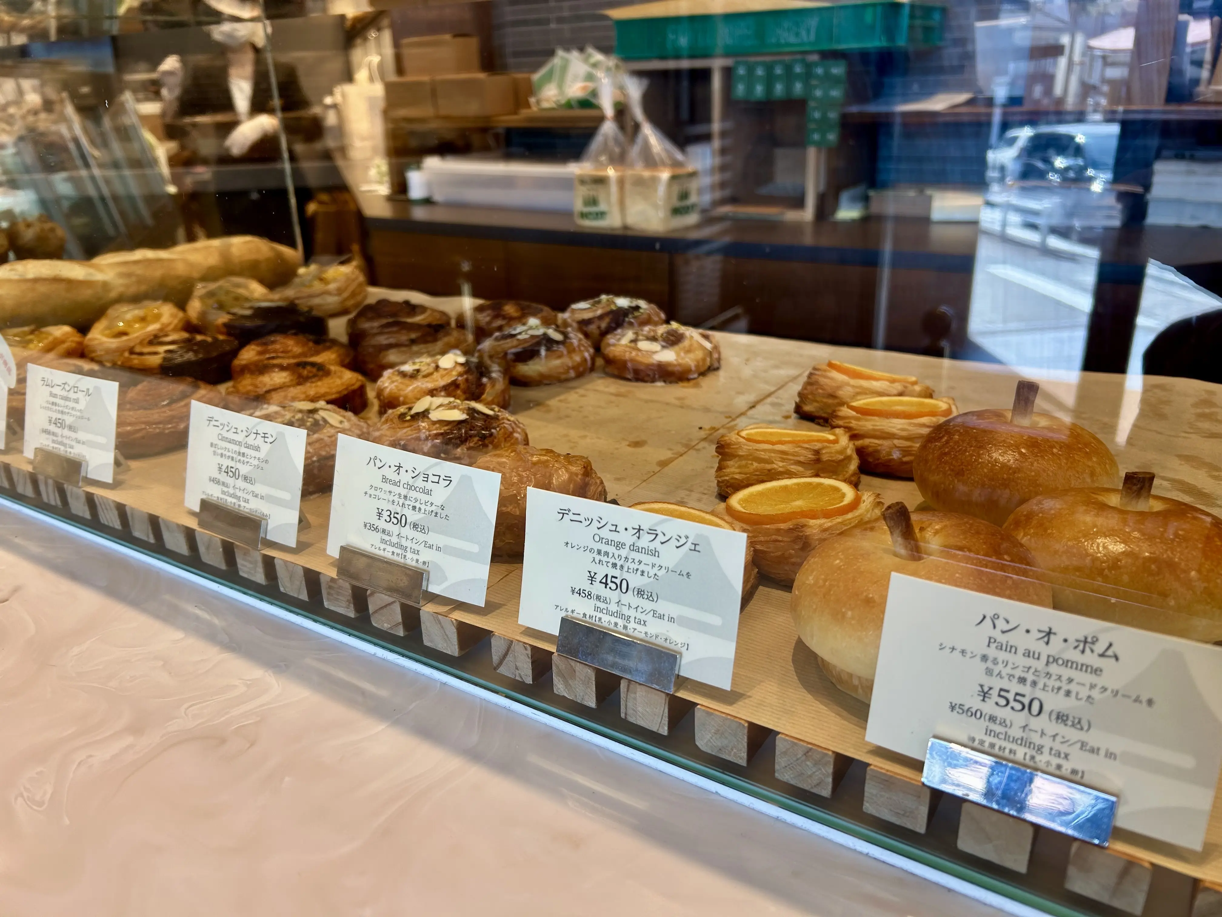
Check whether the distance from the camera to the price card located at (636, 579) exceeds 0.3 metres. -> Yes.
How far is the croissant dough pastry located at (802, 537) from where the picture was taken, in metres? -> 0.521 metres.
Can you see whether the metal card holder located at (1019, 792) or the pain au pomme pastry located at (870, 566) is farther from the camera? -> The pain au pomme pastry.
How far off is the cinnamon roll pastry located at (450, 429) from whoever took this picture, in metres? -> 0.645 metres.
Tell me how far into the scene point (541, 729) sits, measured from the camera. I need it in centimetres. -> 47.4 centimetres.
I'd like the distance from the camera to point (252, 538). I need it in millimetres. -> 549 millimetres.
